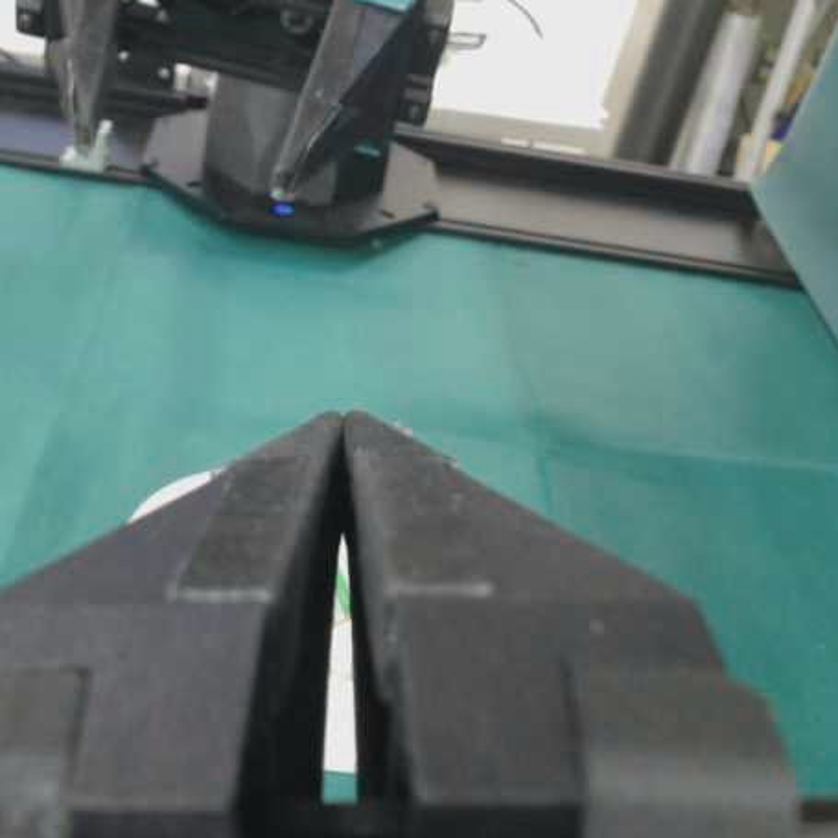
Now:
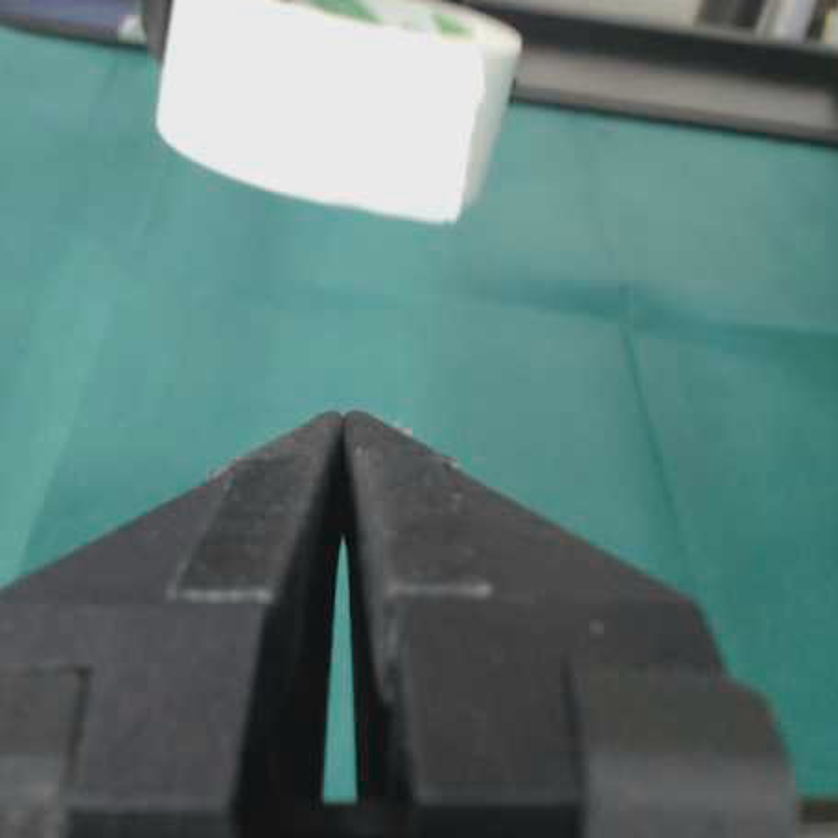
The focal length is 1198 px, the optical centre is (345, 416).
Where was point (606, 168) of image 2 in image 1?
[524, 298]
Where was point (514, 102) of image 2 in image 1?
[432, 233]
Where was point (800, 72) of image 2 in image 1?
[709, 205]
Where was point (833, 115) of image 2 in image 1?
[738, 247]
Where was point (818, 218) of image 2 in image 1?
[722, 348]
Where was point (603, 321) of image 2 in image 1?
[519, 447]
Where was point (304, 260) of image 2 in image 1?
[234, 386]
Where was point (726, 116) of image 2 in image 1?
[636, 249]
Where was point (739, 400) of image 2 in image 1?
[646, 525]
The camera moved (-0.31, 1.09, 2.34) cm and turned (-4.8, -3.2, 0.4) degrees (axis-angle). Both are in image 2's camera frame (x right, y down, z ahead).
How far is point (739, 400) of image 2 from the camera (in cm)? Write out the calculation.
In image 1: (646, 525)
Lens distortion: small
With the camera's turn undone = (646, 525) rotated by (4.8, 3.2, -0.4) degrees = (717, 423)
Shift in y = 423 − 400 = 23 px
Pixels from centre = 423 − 416 = 7 px
Depth = (focal length × move down − pixels from centre × move ahead) ÷ shift = (1198 × 1.09 − 7 × 2.34) ÷ 23 = (1305.82 − 16.38) ÷ 23 = 1289.44 ÷ 23 = 56.1 cm
